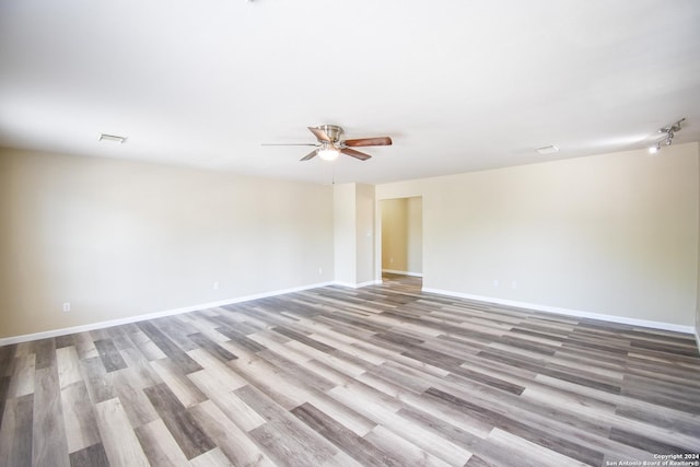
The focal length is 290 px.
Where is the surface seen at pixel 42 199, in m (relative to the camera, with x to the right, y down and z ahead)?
(-4.29, -0.47, 4.06)

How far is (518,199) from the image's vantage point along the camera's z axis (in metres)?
5.44

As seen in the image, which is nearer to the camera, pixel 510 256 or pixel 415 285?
pixel 510 256

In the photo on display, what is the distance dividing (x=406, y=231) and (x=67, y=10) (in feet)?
28.4

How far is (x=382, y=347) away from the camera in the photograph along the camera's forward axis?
3.68m

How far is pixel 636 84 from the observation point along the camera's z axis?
2273 mm

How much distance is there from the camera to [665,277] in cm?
421

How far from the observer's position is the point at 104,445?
2.04 meters

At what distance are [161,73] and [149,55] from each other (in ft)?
0.76

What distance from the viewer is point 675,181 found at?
4.12 metres

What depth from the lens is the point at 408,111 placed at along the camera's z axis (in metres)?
2.79

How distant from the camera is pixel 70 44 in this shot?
1729 mm

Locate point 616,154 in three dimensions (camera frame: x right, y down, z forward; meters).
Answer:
(4.10, -1.21, 4.49)

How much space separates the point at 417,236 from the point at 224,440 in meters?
7.85

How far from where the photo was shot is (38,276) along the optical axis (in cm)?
405

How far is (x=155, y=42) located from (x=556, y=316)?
6.09 m

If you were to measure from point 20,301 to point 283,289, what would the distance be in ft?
13.3

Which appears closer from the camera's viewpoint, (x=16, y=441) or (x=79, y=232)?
(x=16, y=441)

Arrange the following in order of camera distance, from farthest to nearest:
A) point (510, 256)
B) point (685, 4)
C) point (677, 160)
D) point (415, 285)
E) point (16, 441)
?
1. point (415, 285)
2. point (510, 256)
3. point (677, 160)
4. point (16, 441)
5. point (685, 4)

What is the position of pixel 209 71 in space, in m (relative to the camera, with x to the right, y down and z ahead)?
(-1.00, -1.15, 2.07)

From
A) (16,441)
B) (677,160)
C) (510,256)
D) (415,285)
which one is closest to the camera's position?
(16,441)

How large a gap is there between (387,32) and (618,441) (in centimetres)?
310
